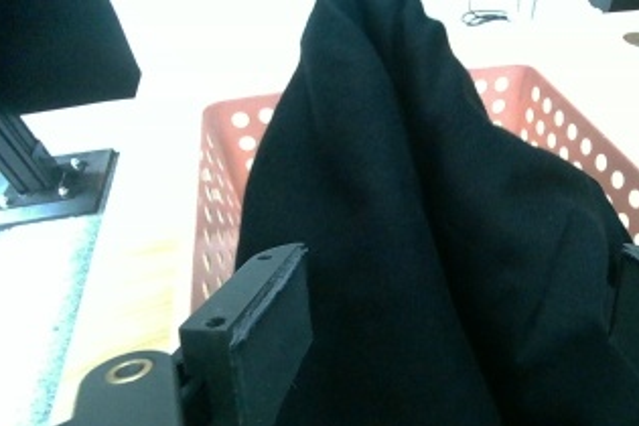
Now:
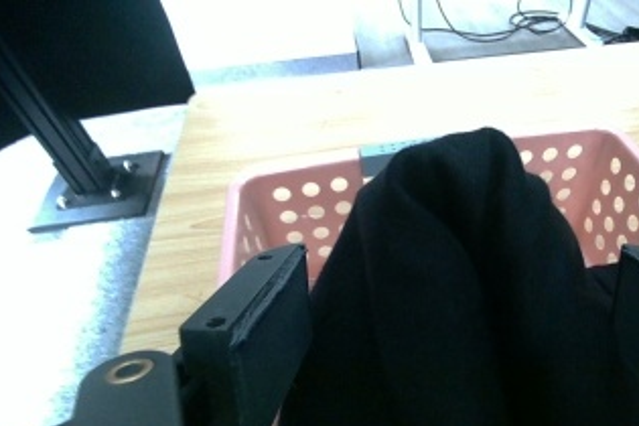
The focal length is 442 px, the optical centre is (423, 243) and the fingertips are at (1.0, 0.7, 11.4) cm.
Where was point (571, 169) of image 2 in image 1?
[499, 101]
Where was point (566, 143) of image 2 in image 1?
[493, 76]
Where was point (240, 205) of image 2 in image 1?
[202, 129]
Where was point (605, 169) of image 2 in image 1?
[529, 100]
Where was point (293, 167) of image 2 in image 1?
[249, 95]
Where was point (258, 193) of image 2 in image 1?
[218, 117]
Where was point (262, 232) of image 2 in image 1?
[223, 156]
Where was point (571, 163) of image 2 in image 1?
[499, 95]
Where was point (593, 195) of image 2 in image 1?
[521, 124]
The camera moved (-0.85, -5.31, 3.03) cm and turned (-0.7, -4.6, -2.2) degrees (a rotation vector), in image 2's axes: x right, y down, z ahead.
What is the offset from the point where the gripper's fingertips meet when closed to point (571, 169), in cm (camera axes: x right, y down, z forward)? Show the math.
Same point in image 1: (499, 101)
Lens distortion: small
With the camera's turn undone = (499, 101) rotated by (0.7, 4.6, 2.2) degrees = (542, 96)
Disparity in y = 96 - 169 = -73 px
Pixels from centre = 96 - 243 = -147 px
Depth = (focal length * move down - pixels from centre * move ahead) / disparity = (442 * (-5.31) - (-147) * 3.03) / (-73) = (-2347.02 - (-445.41)) / (-73) = -1901.61 / (-73) = 26.0 cm
Right of the camera = (x - centre x) * depth / focal length = (571 - 423) * 26.0 / 442 = 8.7 cm
Down from the camera = (y - centre y) * depth / focal length = (169 - 243) * 26.0 / 442 = -4.4 cm
From the fingertips = (right, down, depth) - fingertips = (8.7, -4.4, 26.0) - (1.0, 0.7, 11.4) = (7.7, -5.1, 14.6) cm
Is that point where the fingertips would close? no
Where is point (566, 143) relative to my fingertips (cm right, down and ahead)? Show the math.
Same point in image 1: (493, 76)
Lens distortion: small
With the camera's turn undone = (493, 76) rotated by (0.7, 4.6, 2.2) degrees = (537, 70)
Disparity in y = 70 - 143 = -73 px
Pixels from centre = 70 - 243 = -173 px
Depth = (focal length * move down - pixels from centre * move ahead) / disparity = (442 * (-5.31) - (-173) * 3.03) / (-73) = (-2347.02 - (-524.19)) / (-73) = -1822.83 / (-73) = 25.0 cm
Right of the camera = (x - centre x) * depth / focal length = (566 - 423) * 25.0 / 442 = 8.1 cm
Down from the camera = (y - centre y) * depth / focal length = (143 - 243) * 25.0 / 442 = -5.7 cm
From the fingertips = (right, down, depth) - fingertips = (8.1, -5.7, 25.0) - (1.0, 0.7, 11.4) = (7.1, -6.4, 13.6) cm
Is that point where the fingertips would close? no
